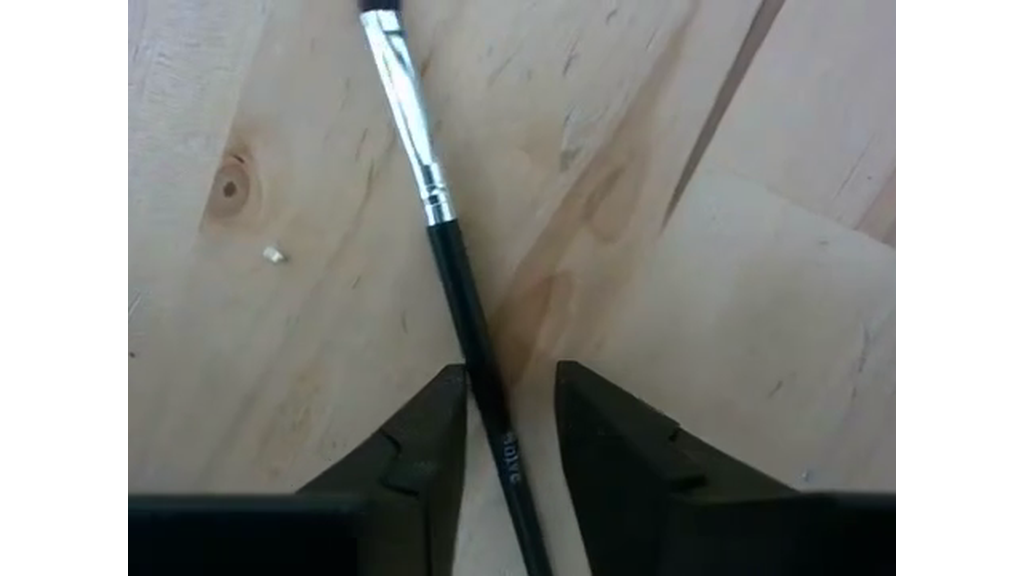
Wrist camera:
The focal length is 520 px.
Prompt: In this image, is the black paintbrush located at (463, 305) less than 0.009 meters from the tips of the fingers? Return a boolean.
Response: False

